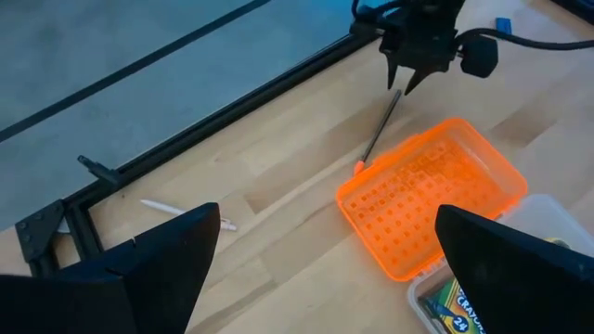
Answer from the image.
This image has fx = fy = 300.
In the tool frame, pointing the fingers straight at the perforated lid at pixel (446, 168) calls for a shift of 19.4 cm right and 8.4 cm down.
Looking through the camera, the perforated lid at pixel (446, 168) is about 41.6 cm away.
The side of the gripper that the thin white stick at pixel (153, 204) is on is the left.
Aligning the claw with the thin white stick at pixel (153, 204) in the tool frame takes 21.2 cm left and 13.0 cm down.
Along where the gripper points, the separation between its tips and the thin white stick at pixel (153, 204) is 27.4 cm.
